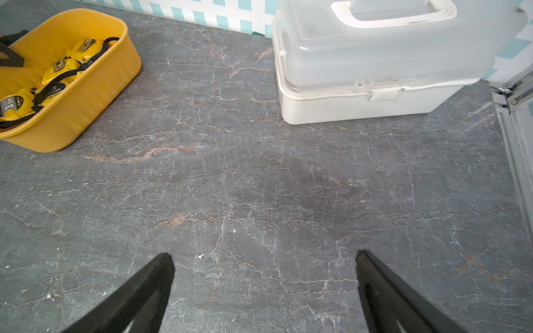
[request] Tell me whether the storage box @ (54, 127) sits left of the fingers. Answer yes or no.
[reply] yes
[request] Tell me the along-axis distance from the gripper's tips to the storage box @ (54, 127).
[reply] To be level with the storage box @ (54, 127), the gripper must still advance 19.5 cm.
